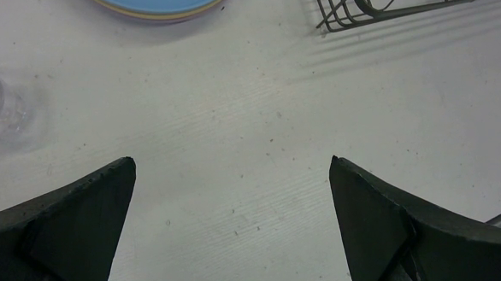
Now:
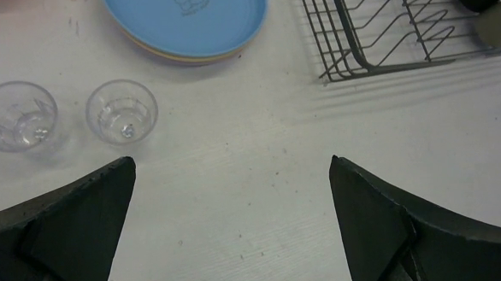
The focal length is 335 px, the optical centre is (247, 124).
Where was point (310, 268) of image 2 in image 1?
[311, 240]
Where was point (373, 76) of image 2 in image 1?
[378, 22]
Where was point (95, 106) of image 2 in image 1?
[58, 78]
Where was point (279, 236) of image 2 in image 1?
[276, 208]
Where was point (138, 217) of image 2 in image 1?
hidden
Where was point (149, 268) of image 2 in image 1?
[135, 251]
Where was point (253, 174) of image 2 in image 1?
[244, 143]
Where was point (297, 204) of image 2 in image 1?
[295, 173]
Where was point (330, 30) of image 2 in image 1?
out of view
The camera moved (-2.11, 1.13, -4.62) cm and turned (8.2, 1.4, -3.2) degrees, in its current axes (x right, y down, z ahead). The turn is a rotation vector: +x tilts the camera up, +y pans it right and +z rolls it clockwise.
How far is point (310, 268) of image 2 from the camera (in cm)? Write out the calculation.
Same point in image 1: (311, 240)
Lens distortion: small
Without the rotation = (311, 240) rotated by (-8.2, -1.4, 3.2) degrees = (298, 300)
Shift in y = 300 − 268 = 32 px
Pixels from centre = 300 − 124 = 176 px
Depth = (focal length × move down − pixels from centre × move ahead) / shift = (335 × 1.13 − 176 × (-4.62)) / 32 = (378.55 − (-813.12)) / 32 = 1191.67 / 32 = 37.2 cm
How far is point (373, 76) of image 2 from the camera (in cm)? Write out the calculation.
Same point in image 1: (378, 22)
Lens distortion: small
Without the rotation = (378, 22) rotated by (-8.2, -1.4, 3.2) degrees = (369, 80)
Shift in x = 369 − 373 = -4 px, too small to triangulate
Depth ≈ 47.7 cm
